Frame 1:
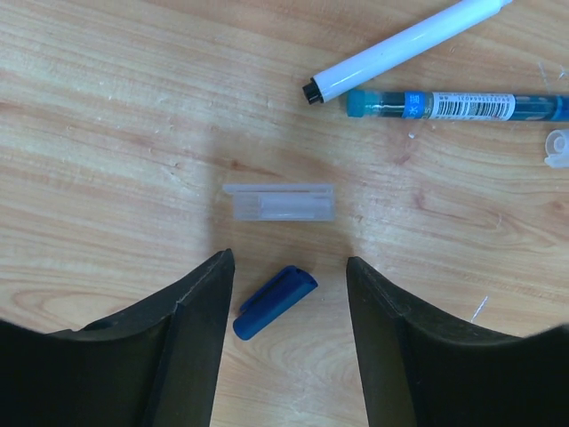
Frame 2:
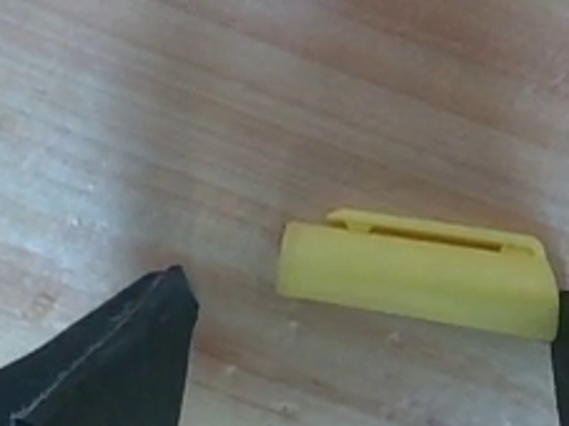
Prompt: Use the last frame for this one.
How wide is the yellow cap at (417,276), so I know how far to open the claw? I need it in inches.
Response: Something like 0.6 inches.

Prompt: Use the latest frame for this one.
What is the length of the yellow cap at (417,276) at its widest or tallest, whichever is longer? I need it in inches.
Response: It's 1.6 inches long.

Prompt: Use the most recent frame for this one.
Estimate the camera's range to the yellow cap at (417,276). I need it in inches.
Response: About 5.7 inches.

